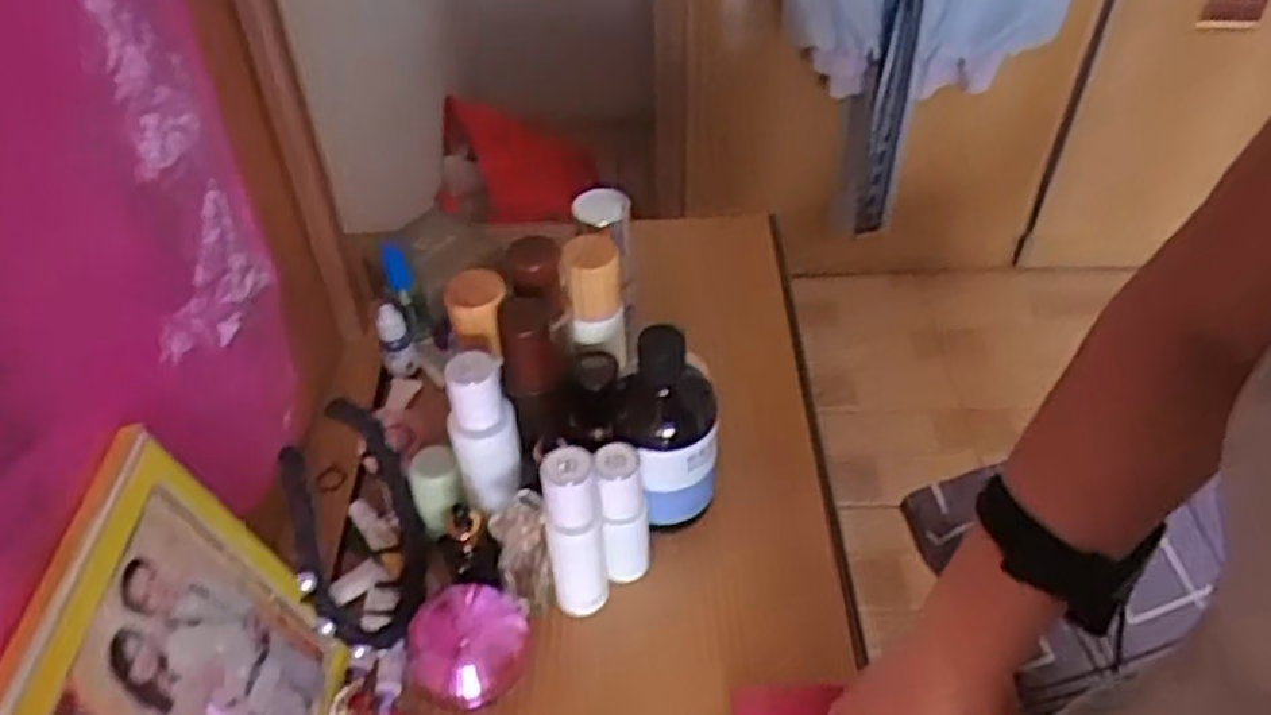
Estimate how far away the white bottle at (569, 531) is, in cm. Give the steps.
Edge pixels: (566, 445), (584, 617)
True size ≈ 10.7 cm
Size in pixels = √((584 - 566)² + (617 - 445)²) = 173 px
Focal length ≈ 950 px
Depth = focal length × true size / size in pixels = 950 × 10.7 / 173 = 58.8 cm
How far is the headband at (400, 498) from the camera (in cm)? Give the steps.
Edge pixels: (336, 398), (379, 648)
True size ≈ 15.8 cm
Size in pixels = √((379 - 336)² + (648 - 398)²) = 254 px
Depth = focal length × true size / size in pixels = 950 × 15.8 / 254 = 59.1 cm
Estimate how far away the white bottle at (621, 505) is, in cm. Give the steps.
Edge pixels: (615, 442), (631, 583)
True size ≈ 9.2 cm
Size in pixels = √((631 - 615)² + (583 - 442)²) = 142 px
Depth = focal length × true size / size in pixels = 950 × 9.2 / 142 = 61.5 cm
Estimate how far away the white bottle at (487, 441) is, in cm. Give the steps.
Edge pixels: (465, 351), (500, 509)
True size ≈ 10.4 cm
Size in pixels = √((500 - 465)² + (509 - 351)²) = 162 px
Depth = focal length × true size / size in pixels = 950 × 10.4 / 162 = 61.0 cm
